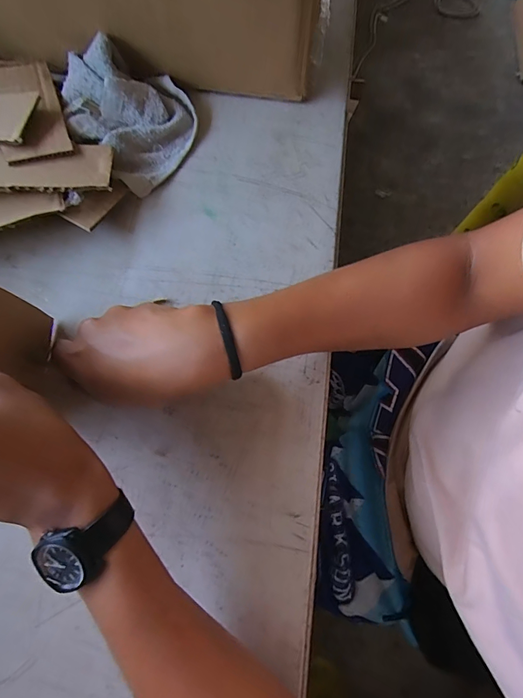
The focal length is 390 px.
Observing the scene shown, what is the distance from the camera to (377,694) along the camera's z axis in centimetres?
84.7

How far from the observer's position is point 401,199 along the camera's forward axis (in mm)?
1274

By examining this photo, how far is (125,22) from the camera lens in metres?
0.35

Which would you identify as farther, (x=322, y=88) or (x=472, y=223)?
(x=472, y=223)

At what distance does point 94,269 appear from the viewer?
0.36m

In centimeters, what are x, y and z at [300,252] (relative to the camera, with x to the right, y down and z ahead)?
(3.6, -8.8, 35.7)

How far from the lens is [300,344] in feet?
0.83

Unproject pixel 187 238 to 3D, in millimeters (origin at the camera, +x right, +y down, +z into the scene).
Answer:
(-69, -103, 363)

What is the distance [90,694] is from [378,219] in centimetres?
130.5

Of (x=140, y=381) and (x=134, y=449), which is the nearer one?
(x=140, y=381)

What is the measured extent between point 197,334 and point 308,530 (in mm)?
174

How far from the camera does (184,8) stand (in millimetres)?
332

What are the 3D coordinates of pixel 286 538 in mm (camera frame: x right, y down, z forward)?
(19, 141, 289)

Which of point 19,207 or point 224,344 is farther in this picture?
point 19,207

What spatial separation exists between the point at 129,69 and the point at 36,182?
16.0 centimetres

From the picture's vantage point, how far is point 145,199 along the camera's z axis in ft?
1.24

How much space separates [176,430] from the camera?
0.31 metres

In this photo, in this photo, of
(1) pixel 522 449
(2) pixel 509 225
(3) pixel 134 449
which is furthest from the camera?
(3) pixel 134 449

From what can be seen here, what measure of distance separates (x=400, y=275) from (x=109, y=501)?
232mm

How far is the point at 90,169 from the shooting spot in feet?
1.14

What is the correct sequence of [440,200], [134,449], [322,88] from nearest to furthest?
[134,449], [322,88], [440,200]

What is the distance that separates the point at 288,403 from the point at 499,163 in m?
1.45

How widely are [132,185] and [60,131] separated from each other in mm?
77
